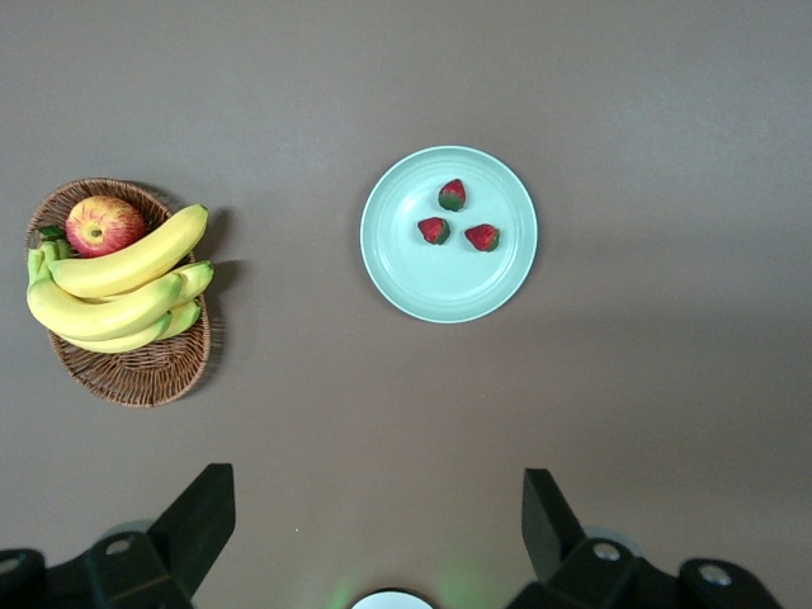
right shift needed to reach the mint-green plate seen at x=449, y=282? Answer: yes
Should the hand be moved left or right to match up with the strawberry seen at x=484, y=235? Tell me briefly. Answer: I'm going with right.
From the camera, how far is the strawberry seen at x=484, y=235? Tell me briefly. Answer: Its depth is about 54.5 centimeters.
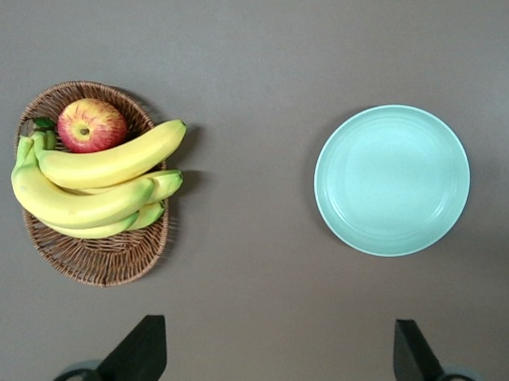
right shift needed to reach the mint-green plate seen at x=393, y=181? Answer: yes
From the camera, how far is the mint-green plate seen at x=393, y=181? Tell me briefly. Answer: Its depth is about 52.1 centimeters.
